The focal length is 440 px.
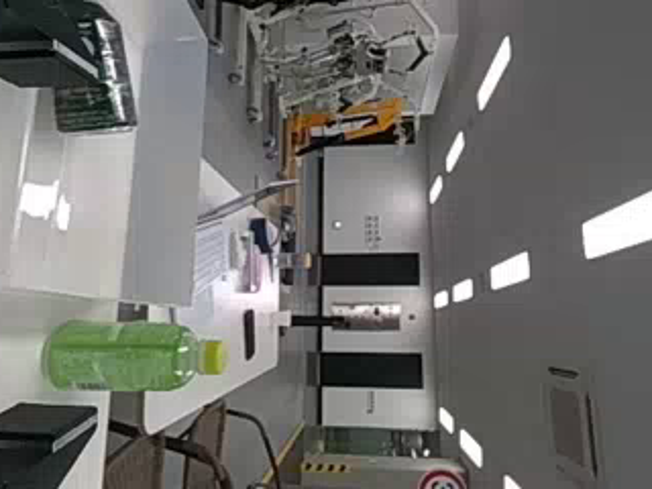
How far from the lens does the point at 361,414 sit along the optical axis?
7336 millimetres

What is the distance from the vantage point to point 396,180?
7718 mm

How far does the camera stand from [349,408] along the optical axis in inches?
289.32

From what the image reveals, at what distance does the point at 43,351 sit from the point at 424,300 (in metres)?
7.493

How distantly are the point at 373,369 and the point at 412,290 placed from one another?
149.2cm

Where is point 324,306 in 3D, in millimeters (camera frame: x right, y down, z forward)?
(-26, 1051, 7511)

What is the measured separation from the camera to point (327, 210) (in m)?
7.581

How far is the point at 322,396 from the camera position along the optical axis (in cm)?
735.8

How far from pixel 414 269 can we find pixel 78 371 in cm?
740.8

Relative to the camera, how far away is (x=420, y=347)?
24.800 feet

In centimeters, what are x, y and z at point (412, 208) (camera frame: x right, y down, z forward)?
(148.2, -61.7, 769.1)

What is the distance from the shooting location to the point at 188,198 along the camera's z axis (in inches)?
19.57

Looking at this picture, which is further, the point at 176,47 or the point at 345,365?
the point at 345,365

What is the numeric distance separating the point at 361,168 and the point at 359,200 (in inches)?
22.88

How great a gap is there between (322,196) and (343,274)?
1.369m

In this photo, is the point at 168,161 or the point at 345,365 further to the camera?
the point at 345,365

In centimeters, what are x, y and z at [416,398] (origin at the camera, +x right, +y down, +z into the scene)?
(150.9, 257.7, 745.9)

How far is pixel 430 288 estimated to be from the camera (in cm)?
757.3

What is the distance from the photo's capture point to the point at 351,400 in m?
7.365

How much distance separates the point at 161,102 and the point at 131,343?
29.4 centimetres

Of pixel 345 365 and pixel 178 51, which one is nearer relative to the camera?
pixel 178 51
